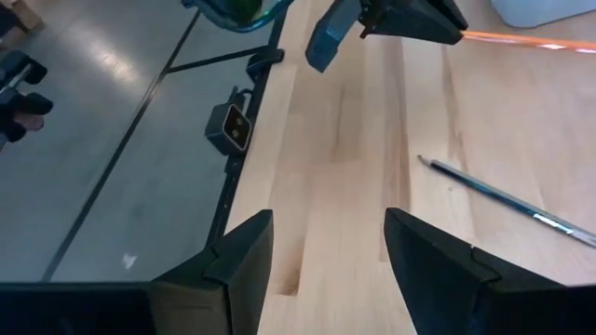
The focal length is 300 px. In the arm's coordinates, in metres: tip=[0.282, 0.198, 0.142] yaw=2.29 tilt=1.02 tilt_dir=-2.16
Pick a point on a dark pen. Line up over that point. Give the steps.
Dark pen: pixel (541, 215)
Going straight down, the gripper lands at: (390, 302)
Error right in the picture ≈ 0.116 m
Error up in the picture ≈ 0.051 m
Picture right, in the arm's axes = (cos(yaw), sin(yaw)) = (cos(2.29), sin(2.29)) = (-0.659, 0.752)
Picture up, in the arm's axes = (-sin(yaw), cos(yaw)) = (-0.752, -0.659)
Move = error right × picture right + error up × picture up = 0.116 × (-0.659, 0.752) + 0.051 × (-0.752, -0.659) = (-0.115, 0.054) m
Goal = tip + move = (0.282, 0.198) + (-0.115, 0.054) = (0.167, 0.252) m
Length of the move = √((-0.115)² + 0.054²) = 0.127 m
Lined up already (within 0.02 m)? 0.127 ≥ 0.02, so no
